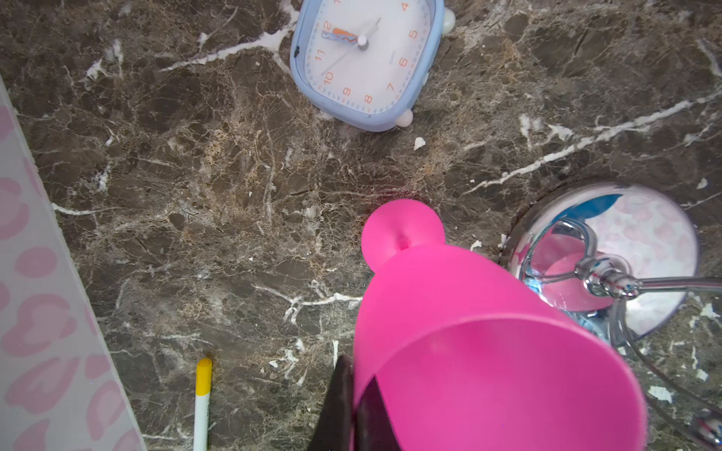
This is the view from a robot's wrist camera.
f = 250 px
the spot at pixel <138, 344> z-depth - 11.4 inches
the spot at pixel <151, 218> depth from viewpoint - 9.9 inches
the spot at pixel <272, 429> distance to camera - 11.9 inches
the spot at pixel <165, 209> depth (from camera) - 9.7 inches
